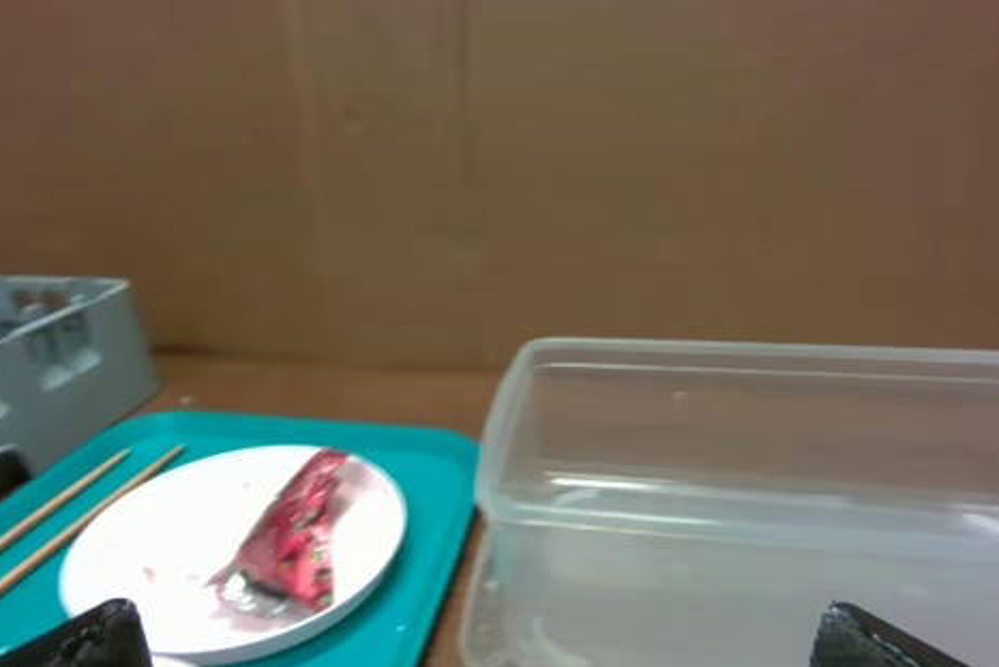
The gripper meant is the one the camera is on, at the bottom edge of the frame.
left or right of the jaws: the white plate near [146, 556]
left

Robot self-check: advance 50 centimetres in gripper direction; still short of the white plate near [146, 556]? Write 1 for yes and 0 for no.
0

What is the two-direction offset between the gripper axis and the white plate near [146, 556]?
left by 19.2 centimetres / down by 18.6 centimetres

